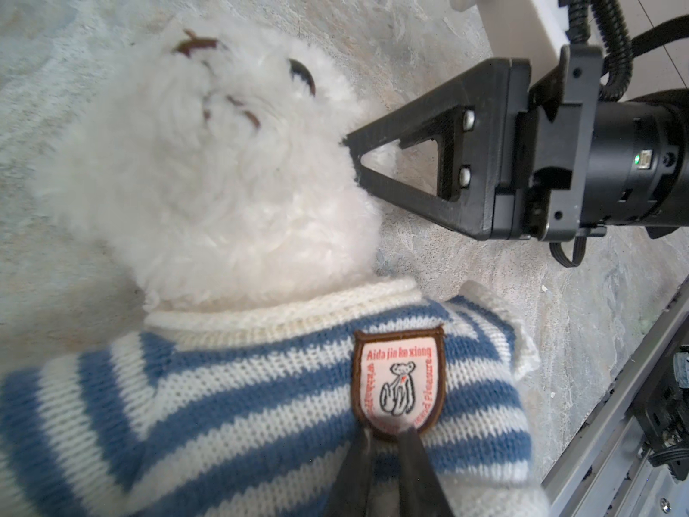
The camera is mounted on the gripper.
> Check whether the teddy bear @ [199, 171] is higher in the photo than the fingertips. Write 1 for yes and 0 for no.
1.
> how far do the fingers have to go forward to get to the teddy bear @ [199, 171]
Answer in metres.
0.032 m.
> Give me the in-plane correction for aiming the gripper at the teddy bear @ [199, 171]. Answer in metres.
0.055 m left, 0.075 m up.
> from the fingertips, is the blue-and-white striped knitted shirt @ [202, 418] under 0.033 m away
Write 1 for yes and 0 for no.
0
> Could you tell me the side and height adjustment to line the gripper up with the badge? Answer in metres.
0.005 m right, 0.020 m up.
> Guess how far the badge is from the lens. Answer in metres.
0.089 m.
